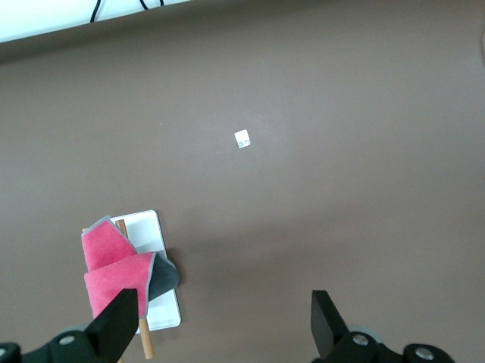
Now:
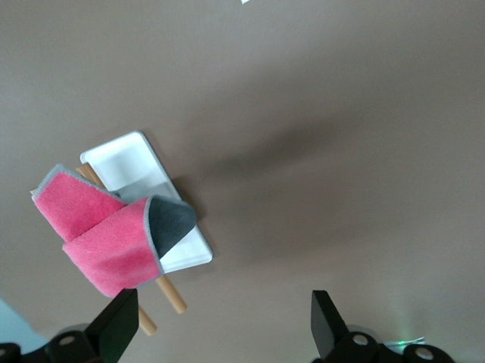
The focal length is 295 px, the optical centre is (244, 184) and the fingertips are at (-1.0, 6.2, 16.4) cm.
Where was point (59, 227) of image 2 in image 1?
[90, 258]
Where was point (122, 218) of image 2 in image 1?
[135, 260]
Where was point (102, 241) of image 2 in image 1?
[117, 273]
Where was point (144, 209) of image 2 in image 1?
[151, 257]
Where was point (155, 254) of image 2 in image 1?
[147, 296]
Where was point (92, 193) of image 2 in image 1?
[120, 239]
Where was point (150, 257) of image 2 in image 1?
[143, 297]
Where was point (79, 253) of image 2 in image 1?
[97, 280]
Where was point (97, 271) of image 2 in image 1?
[104, 297]
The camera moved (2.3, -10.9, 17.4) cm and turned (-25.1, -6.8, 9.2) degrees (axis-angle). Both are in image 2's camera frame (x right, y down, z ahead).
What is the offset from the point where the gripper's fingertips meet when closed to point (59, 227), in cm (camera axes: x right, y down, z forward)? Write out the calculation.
In image 1: (90, 258)
Lens distortion: small
Without the rotation = (90, 258) rotated by (25.1, 6.8, -9.2) degrees = (138, 146)
Parallax in y = 146 - 227 = -81 px
Pixels from centre = 146 - 184 = -38 px
Depth = (focal length * move down - pixels from centre * move ahead) / parallax = (295 * (-10.9) - (-38) * 17.4) / (-81) = (-3215.5 - (-661.2)) / (-81) = -2554.3 / (-81) = 31.5 cm
Right of the camera ≈ -20.0 cm
Down from the camera ≈ 4.6 cm
Offset = (right, down, depth) - fingertips = (-20.0, 4.6, 31.5) - (-1.0, 6.2, 16.4) = (-19.0, -1.6, 15.1) cm
If I closed now, would that point be between the fingertips? no
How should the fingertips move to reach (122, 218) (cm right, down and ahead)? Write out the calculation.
In image 1: (135, 260)
Lens distortion: small
Without the rotation = (135, 260) rotated by (25.1, 6.8, -9.2) degrees = (178, 141)
Parallax in y = 141 - 218 = -77 px
Pixels from centre = 141 - 184 = -43 px
Depth = (focal length * move down - pixels from centre * move ahead) / parallax = (295 * (-10.9) - (-43) * 17.4) / (-77) = (-3215.5 - (-748.2)) / (-77) = -2467.3 / (-77) = 32.0 cm
Right of the camera = (x - centre x) * depth / focal length = (122 - 244) * 32.0 / 295 = -13.2 cm
Down from the camera = (y - centre y) * depth / focal length = (218 - 184) * 32.0 / 295 = 3.7 cm
Offset = (right, down, depth) - fingertips = (-13.2, 3.7, 32.0) - (-1.0, 6.2, 16.4) = (-12.2, -2.5, 15.6) cm
If I closed now, would that point be between the fingertips? no
